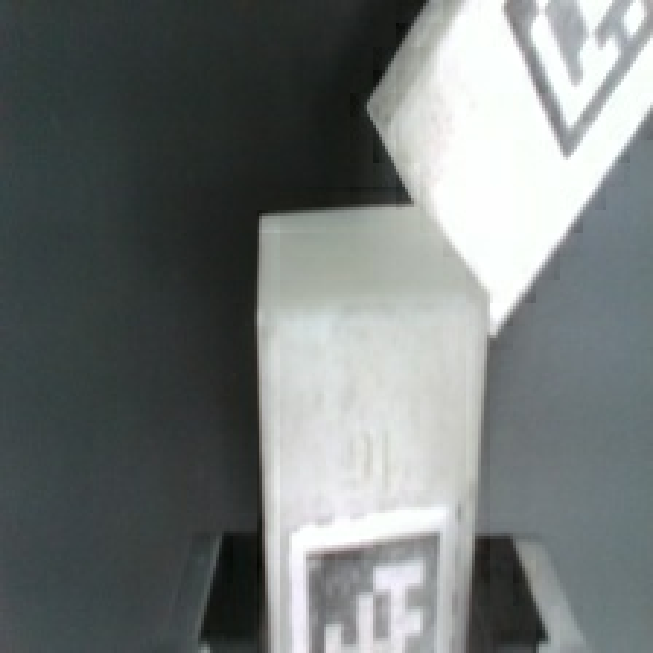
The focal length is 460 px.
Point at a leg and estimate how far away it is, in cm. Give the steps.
Pixel: (374, 409)
Opposite edges: (260, 428), (479, 428)
Apparent size = 479 − 260 = 219 px
Real size ≈ 3.2 cm
Distance = focal length × real size / apparent size = 460 × 3.2 / 219 = 6.7 cm
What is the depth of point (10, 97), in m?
0.105
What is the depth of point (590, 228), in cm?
11.7
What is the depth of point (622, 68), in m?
0.081
